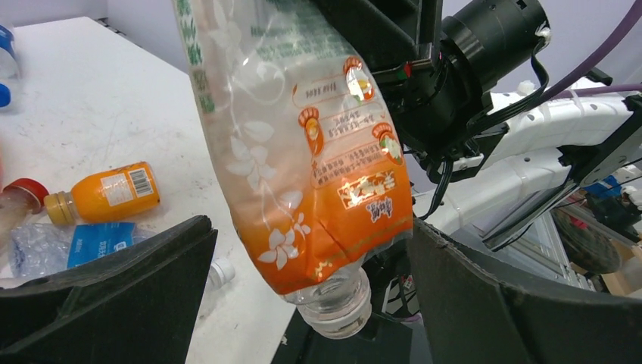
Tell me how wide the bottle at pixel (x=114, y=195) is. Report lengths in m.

0.059 m

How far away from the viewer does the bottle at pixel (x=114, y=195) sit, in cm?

39.1 cm

